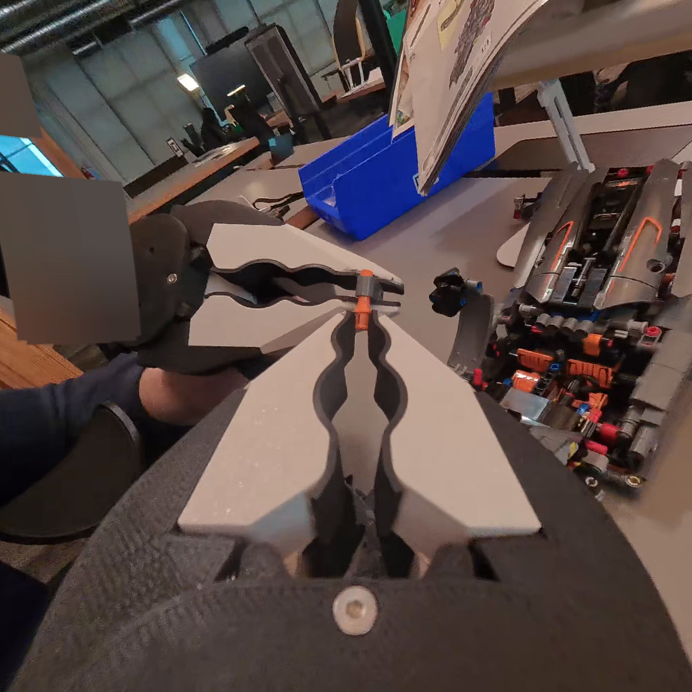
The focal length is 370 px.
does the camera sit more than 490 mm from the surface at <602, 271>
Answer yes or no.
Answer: No.
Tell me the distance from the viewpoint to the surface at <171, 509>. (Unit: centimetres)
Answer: It's 6.7 cm away.
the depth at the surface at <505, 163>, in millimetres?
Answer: 560 mm, roughly.
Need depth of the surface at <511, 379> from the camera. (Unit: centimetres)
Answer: Around 25.4 cm.
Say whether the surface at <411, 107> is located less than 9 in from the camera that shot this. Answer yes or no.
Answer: No.
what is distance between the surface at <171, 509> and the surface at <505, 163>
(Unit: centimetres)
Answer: My estimate is 64.4 cm.
